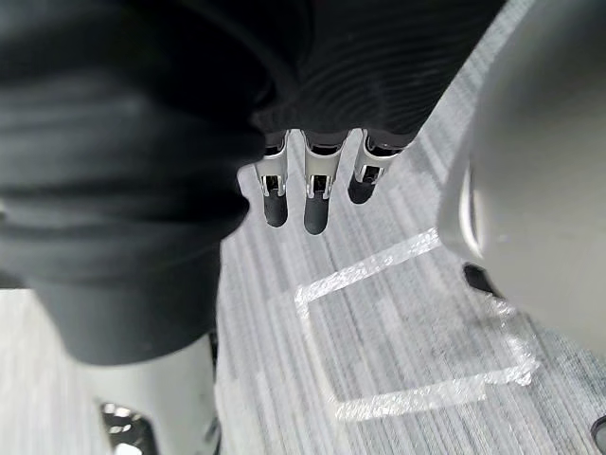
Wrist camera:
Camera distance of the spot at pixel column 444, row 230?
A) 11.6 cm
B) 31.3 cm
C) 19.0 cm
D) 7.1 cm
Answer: A
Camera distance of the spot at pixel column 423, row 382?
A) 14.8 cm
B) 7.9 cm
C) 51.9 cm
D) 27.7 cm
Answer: C
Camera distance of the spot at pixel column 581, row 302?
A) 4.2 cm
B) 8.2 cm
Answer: B
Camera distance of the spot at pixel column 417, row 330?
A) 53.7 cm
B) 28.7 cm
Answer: A
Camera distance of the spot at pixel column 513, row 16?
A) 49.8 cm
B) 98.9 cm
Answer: A
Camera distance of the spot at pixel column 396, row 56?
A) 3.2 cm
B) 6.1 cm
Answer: B
